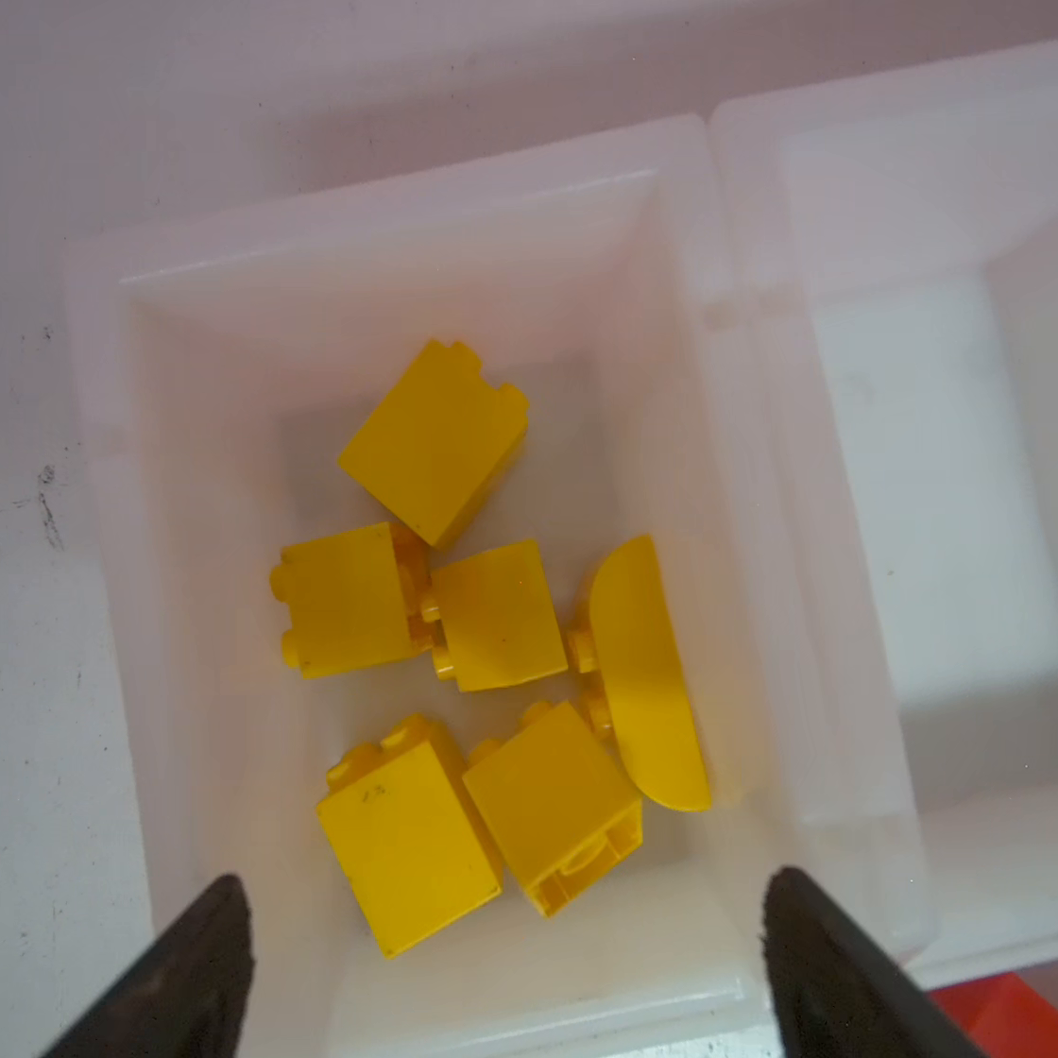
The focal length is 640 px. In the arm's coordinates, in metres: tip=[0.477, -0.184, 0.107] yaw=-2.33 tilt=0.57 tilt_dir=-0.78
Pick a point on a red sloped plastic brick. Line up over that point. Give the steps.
Red sloped plastic brick: at (1036, 1045)
Where the gripper would land: (488, 805)
Offset right in the image ≈ 0.132 m
Offset up in the image ≈ -0.055 m
Image right, in the arm's axes = (cos(yaw), sin(yaw)) = (cos(-2.33), sin(-2.33)) = (-0.688, -0.725)
Image up, in the arm's axes = (-sin(yaw), cos(yaw)) = (0.725, -0.688)
Move = offset right × image right + offset up × image up = 0.132 × (-0.688, -0.725) + (-0.055) × (0.725, -0.688) = (-0.131, -0.058) m
Goal = tip + move = (0.477, -0.184) + (-0.131, -0.058) = (0.346, -0.242) m
Length of the move = √((-0.131)² + (-0.058)²) = 0.143 m
Already lined up (within 0.02 m)? 0.143 ≥ 0.02, so no
